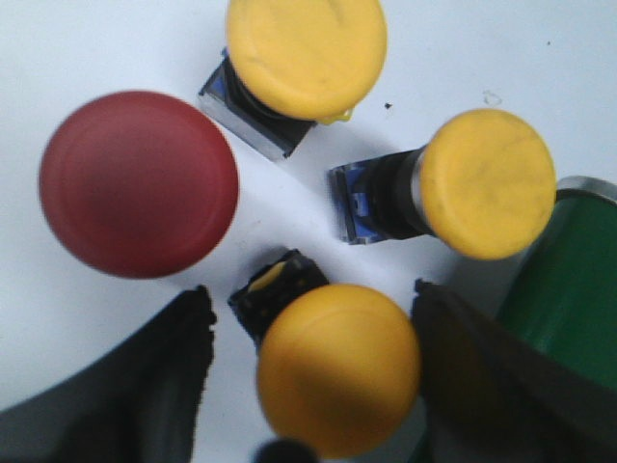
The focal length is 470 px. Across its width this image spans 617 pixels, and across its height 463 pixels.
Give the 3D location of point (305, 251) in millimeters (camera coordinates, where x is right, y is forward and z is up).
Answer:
(-2, 182, -16)

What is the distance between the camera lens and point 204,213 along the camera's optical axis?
0.098m

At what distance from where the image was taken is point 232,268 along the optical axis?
0.570ft

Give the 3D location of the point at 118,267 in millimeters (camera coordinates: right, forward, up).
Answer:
(-38, 94, -11)

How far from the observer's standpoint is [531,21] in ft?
0.701

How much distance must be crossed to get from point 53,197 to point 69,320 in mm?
83

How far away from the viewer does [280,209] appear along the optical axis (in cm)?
17.9

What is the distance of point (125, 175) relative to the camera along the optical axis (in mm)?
94

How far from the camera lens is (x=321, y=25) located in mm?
108

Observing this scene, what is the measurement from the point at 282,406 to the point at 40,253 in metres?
0.102

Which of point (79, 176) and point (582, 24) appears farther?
point (582, 24)

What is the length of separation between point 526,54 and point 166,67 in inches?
6.12

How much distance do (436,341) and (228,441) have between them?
10.1cm

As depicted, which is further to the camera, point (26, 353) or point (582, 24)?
point (582, 24)

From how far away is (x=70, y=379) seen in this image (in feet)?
0.255

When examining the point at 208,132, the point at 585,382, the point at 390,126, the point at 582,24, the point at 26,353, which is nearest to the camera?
the point at 585,382

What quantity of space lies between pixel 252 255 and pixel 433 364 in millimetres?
86

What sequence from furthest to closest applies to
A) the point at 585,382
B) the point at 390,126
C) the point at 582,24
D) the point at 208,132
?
the point at 582,24 → the point at 390,126 → the point at 208,132 → the point at 585,382

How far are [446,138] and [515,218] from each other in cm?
2.7

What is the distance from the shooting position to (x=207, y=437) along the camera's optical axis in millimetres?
169

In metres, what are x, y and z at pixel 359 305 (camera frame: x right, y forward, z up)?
(0.011, 0.107, -0.022)

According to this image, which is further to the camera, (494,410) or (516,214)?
(516,214)

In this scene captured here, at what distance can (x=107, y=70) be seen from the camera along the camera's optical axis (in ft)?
0.536
